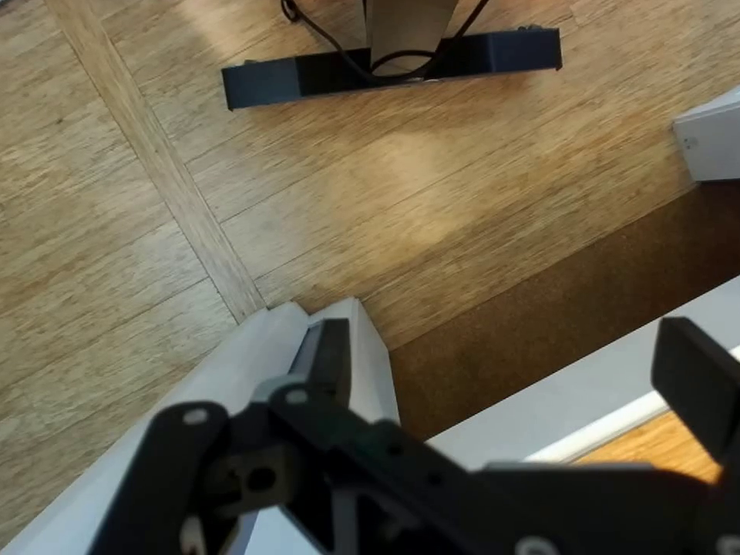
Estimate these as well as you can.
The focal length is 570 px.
Between the shelf at x=647, y=438 and pixel x=724, y=95, how much farther out is the latter (cm)? Tell me briefly.
Just about 69.5 cm.
I'd like to know the distance between the shelf at x=647, y=438 and pixel x=687, y=186. Measure in cm. Tell me briefly.
Estimated: 96.1 cm.
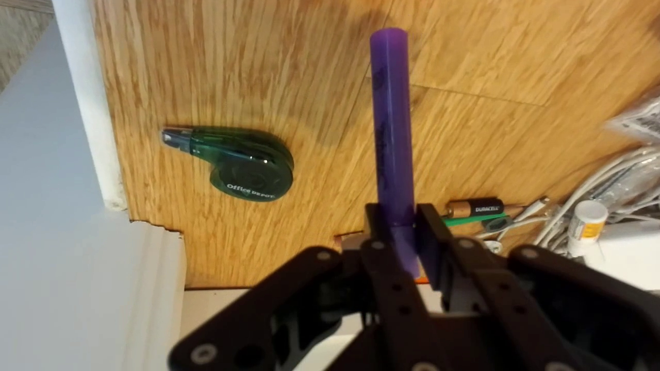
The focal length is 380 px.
Between the purple marker at x=393, y=123 and the dark green correction tape at x=249, y=167, how much farther out is the latter (cm)? Tell me briefly.
Just about 6.9 cm.
I'd like to know the distance between the purple marker at x=393, y=123 and the battery at x=474, y=207. Measure in cm. Tell me briefly.
Estimated: 18.6 cm.
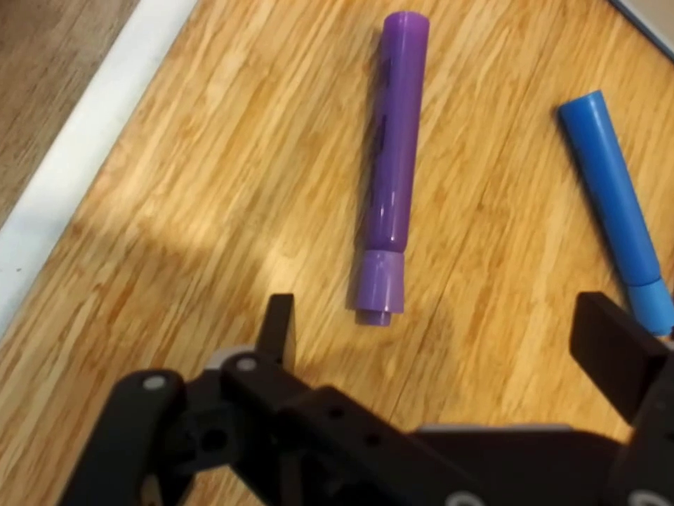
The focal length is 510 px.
I'd like to know the distance between pixel x=15, y=301 and the blue marker at x=616, y=204. Measure in cm. Tell me briefly.
Estimated: 25.0 cm.
